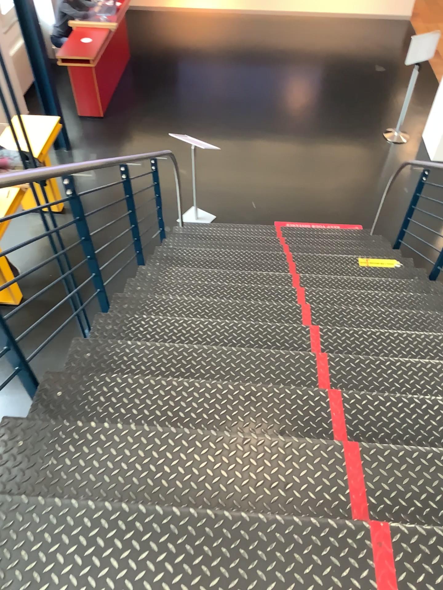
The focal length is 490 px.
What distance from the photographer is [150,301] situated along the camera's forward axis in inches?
114

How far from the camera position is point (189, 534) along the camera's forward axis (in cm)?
120

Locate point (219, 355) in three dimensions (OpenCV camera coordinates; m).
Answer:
(-0.01, 0.30, 2.22)

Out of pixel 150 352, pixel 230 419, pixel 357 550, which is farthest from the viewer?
pixel 150 352

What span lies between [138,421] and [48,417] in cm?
31

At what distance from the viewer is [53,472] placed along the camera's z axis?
144 cm

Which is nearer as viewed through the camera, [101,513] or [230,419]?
[101,513]

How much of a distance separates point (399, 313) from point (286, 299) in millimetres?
661

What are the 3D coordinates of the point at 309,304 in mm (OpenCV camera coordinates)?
(538, 94, 2967)

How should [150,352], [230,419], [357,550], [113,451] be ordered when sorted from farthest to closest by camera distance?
[150,352] → [230,419] → [113,451] → [357,550]

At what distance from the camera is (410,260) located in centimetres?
401

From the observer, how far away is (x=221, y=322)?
2.59m

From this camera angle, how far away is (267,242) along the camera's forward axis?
457 cm

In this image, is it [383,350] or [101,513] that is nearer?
[101,513]

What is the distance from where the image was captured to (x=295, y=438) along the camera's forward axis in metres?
1.63

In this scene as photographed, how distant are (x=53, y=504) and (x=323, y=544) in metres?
0.69

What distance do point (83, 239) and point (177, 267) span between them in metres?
1.26

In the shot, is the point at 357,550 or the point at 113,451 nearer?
the point at 357,550

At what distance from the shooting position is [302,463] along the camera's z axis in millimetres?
1503

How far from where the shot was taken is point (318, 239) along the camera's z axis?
188 inches

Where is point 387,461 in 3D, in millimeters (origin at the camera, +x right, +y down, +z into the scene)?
(521, 538, 1526)

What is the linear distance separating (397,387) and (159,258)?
2393mm

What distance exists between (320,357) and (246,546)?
1.03 metres
